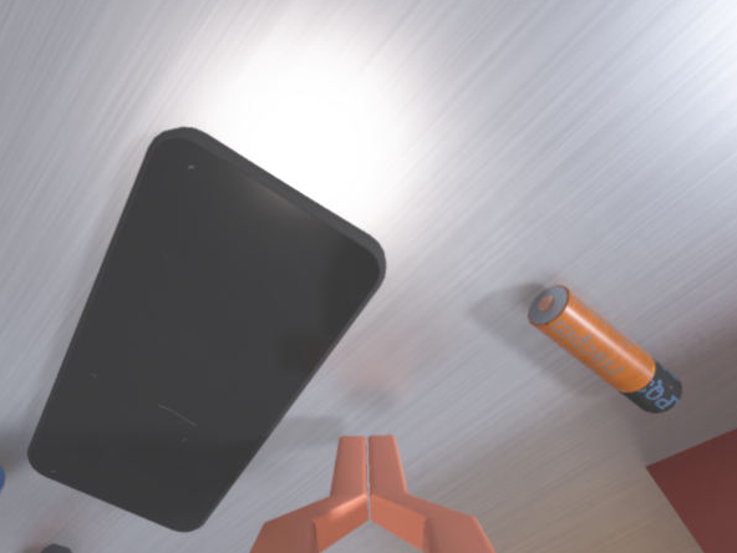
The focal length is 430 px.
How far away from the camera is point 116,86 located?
0.356 ft

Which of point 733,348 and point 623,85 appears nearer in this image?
point 623,85

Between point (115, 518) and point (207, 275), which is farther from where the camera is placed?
point (115, 518)

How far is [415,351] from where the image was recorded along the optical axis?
140 mm

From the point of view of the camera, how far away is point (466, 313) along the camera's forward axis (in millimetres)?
134

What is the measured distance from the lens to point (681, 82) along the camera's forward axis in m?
0.106

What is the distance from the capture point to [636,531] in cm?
17.3

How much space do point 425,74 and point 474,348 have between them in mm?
83

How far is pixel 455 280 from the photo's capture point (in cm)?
12.9

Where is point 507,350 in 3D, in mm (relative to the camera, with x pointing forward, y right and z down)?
(139, 45, 24)

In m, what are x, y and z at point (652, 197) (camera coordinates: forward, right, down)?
(0.118, 0.077, -0.021)

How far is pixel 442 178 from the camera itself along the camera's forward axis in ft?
0.383

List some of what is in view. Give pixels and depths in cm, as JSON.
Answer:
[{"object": "battery", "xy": [604, 349], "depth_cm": 12.1}, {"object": "phone", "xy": [199, 330], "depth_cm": 12.9}]

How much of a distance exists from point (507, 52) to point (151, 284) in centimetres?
11.3

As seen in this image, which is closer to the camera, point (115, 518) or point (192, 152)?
point (192, 152)

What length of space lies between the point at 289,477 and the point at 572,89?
0.526ft

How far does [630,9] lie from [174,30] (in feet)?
0.351

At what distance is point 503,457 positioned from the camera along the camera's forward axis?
0.520 ft
